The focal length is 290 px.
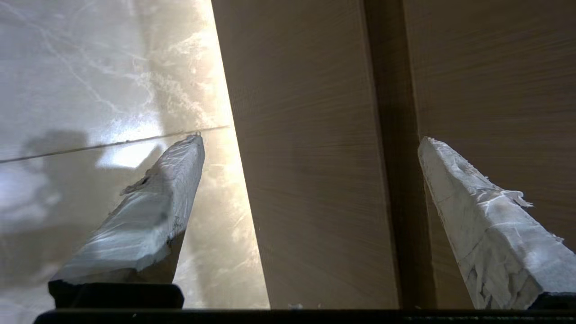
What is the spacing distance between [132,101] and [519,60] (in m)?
0.567

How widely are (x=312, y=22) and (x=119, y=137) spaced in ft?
1.449

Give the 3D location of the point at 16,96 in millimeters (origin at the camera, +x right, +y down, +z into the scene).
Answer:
(-423, -106, 454)

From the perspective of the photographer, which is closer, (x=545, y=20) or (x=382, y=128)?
(x=545, y=20)

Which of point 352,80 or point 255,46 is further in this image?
point 255,46

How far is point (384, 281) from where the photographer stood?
0.725ft

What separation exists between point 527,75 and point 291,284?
32.1 centimetres

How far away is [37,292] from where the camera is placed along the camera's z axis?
46.7 centimetres

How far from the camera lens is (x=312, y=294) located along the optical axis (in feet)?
1.058

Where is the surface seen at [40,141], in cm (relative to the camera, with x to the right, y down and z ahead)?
(-39.9, -3.6, 46.8)

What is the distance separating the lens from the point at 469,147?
150 millimetres

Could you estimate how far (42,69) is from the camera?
1.539 feet

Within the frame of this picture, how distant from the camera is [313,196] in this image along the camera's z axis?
0.914 feet

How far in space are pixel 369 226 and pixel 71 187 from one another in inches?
19.77

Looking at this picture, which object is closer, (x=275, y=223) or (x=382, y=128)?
(x=382, y=128)

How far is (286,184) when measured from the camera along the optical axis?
0.321m

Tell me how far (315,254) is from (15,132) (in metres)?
0.498

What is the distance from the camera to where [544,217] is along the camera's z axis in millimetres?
129

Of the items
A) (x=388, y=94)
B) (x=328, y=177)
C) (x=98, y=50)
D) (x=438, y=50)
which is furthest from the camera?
(x=98, y=50)

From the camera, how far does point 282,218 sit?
34.5cm

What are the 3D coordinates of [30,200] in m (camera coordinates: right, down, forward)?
(-0.409, 0.057, 0.462)

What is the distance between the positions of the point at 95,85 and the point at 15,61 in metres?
0.104

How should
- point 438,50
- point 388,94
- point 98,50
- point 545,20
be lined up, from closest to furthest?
point 545,20 → point 438,50 → point 388,94 → point 98,50
